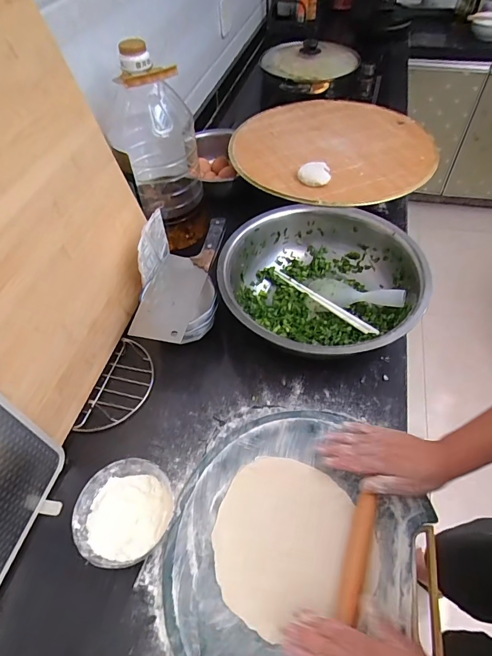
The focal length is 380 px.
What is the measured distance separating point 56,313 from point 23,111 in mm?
259

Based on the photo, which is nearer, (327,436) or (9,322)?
(9,322)

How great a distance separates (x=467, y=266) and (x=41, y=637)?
1.987m

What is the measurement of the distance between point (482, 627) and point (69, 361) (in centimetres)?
92.3

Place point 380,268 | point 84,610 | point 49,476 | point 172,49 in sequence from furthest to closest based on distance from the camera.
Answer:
1. point 172,49
2. point 380,268
3. point 49,476
4. point 84,610

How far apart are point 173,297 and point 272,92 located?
2.309 feet

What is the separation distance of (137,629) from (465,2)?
2.238m

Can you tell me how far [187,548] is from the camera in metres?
0.479

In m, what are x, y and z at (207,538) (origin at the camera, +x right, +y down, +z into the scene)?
(-0.048, 0.266, 0.485)

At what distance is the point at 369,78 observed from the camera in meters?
1.254

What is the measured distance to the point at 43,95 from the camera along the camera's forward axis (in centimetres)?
51.2

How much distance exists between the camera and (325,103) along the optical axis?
1003mm

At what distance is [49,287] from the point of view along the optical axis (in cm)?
53.4

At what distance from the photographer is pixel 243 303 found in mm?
702

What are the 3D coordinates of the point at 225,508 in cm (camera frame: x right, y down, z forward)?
(-2.7, 23.7, 50.6)

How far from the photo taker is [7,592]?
0.468m

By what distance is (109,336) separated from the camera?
0.659m

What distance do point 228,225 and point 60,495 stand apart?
2.194 feet

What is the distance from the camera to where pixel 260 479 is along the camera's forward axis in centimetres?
52.5

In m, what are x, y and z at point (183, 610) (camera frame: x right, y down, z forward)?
(-0.072, 0.324, 0.442)

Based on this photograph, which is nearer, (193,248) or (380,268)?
(380,268)

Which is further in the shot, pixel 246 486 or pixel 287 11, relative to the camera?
pixel 287 11

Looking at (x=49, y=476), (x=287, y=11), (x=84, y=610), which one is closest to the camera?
(x=84, y=610)
